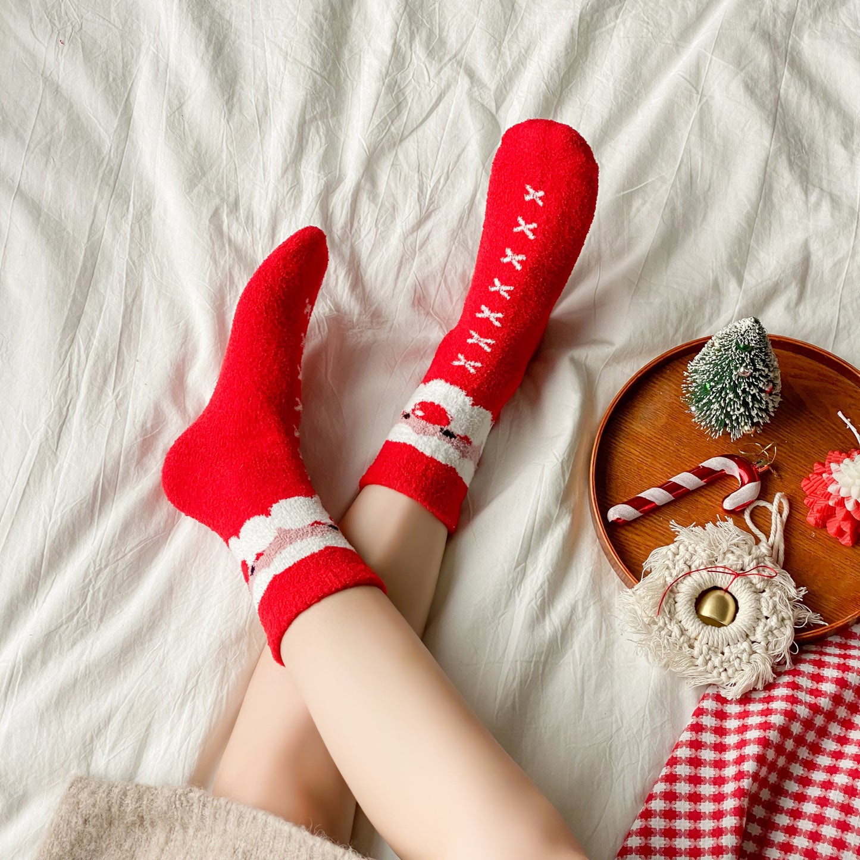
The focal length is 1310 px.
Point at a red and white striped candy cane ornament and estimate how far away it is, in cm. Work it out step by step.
Location: (694, 483)
Edges: (608, 511), (763, 469)
Size in pixels = √((763 - 608)² + (511 - 469)²) = 161 px
Physical size ≈ 12.1 cm
Depth = focal length × physical size / size in pixels = 1310 × 12.1 / 161 = 98.5 cm
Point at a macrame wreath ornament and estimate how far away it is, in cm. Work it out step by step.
Location: (719, 604)
Edges: (662, 665), (788, 502)
Size in pixels = √((788 - 662)² + (665 - 502)²) = 206 px
Physical size ≈ 15.0 cm
Depth = focal length × physical size / size in pixels = 1310 × 15.0 / 206 = 95.4 cm
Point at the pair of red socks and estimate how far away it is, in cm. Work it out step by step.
Location: (428, 429)
Edges: (226, 541), (591, 158)
Size in pixels = √((591 - 226)² + (541 - 158)²) = 529 px
Physical size ≈ 41.0 cm
Depth = focal length × physical size / size in pixels = 1310 × 41.0 / 529 = 101.5 cm
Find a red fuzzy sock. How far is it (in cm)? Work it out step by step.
Location: (265, 450)
Edges: (262, 265), (278, 660)
Size in pixels = √((278 - 262)² + (660 - 265)²) = 395 px
Physical size ≈ 29.7 cm
Depth = focal length × physical size / size in pixels = 1310 × 29.7 / 395 = 98.5 cm
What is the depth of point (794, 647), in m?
0.963
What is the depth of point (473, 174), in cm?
110.1
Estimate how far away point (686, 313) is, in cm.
107.8
